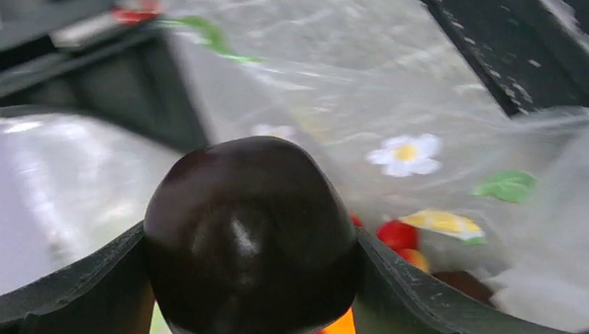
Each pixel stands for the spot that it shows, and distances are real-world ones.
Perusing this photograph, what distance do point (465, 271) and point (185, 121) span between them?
0.26m

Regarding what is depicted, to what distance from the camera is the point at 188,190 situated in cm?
11.5

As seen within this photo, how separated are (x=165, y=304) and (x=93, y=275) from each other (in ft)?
0.10

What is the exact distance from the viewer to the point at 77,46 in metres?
0.21

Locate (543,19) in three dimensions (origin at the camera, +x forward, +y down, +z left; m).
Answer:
(0.370, -0.121, -0.205)

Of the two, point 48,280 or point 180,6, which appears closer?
point 48,280

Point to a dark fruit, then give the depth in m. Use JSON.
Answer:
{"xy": [251, 247], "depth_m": 0.107}

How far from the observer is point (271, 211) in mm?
111

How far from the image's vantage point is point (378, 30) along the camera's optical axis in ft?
1.51

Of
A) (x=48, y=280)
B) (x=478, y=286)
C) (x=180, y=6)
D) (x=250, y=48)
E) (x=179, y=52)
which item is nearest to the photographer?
(x=48, y=280)

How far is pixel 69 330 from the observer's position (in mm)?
76

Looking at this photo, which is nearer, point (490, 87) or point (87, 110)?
point (87, 110)

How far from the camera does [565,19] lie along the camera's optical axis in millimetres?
361

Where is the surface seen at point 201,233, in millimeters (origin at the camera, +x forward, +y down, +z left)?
(109, 17, 23)

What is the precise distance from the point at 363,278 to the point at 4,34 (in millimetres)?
196

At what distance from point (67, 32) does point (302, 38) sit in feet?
1.11

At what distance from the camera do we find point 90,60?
0.723 ft

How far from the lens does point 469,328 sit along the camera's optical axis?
0.07 m
